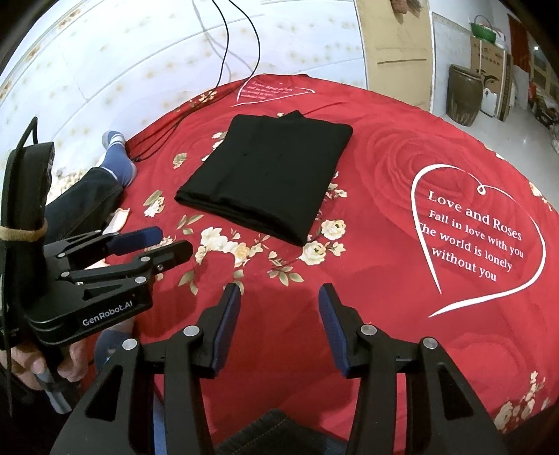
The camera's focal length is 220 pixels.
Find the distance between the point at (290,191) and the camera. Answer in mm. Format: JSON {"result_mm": 219}
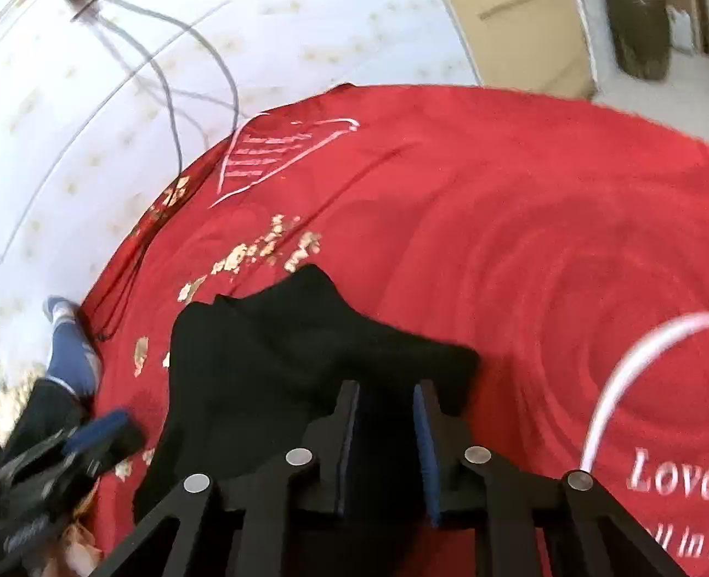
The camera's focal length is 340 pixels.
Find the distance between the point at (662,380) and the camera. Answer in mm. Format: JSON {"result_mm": 90}
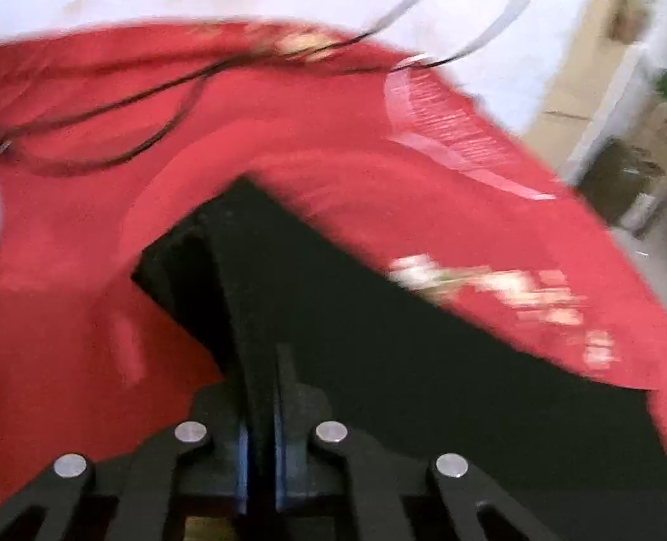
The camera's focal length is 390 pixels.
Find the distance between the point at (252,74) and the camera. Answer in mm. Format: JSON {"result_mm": 284}
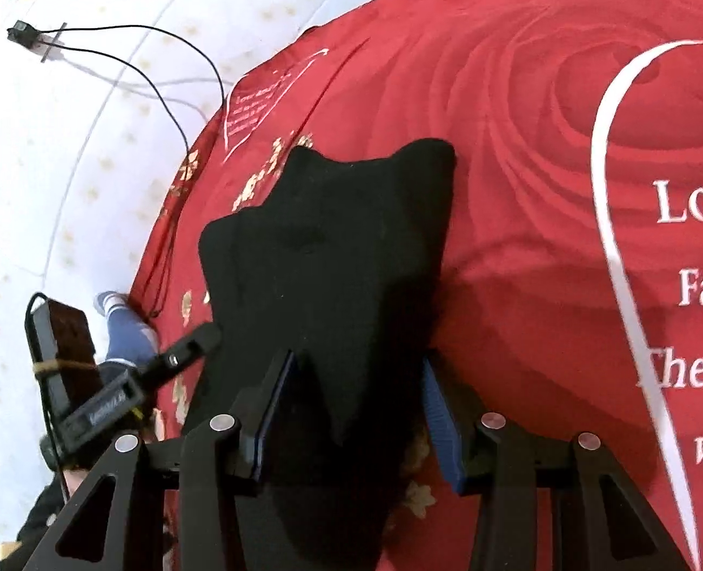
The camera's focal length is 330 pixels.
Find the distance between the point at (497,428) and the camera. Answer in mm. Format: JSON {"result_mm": 72}
